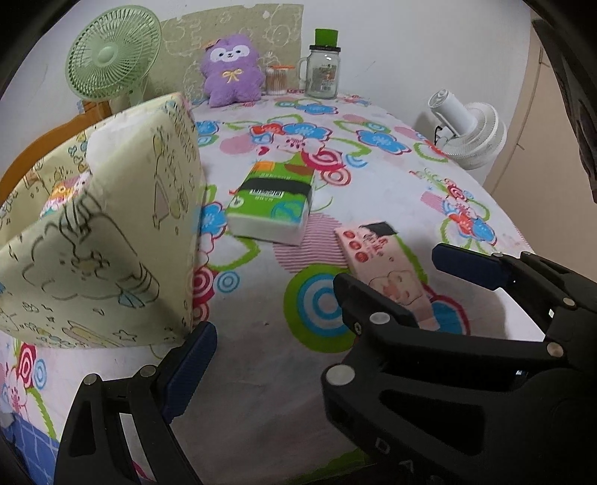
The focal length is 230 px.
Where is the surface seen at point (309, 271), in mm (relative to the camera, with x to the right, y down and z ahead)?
(5, 7, 147)

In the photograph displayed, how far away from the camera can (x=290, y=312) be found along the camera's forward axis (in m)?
0.130

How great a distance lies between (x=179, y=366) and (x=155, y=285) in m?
0.032

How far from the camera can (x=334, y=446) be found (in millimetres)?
84

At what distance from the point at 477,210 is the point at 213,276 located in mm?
280

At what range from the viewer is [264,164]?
0.598ft

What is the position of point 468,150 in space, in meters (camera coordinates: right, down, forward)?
(0.514, -0.337, 0.502)

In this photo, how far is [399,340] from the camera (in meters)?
0.062

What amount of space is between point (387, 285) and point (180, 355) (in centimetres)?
11.7

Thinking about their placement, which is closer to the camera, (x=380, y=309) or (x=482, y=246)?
(x=380, y=309)

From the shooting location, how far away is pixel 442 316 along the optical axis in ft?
0.424

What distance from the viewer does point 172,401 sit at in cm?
6.1

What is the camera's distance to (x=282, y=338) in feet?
0.392

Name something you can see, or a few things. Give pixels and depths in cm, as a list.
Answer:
- cream fabric box (105, 239): 4.9 cm
- pink pack (381, 257): 14.4 cm

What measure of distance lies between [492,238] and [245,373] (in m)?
0.256

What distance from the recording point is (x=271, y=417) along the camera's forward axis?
94mm

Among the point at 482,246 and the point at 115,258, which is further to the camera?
the point at 482,246

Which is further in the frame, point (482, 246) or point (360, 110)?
point (360, 110)
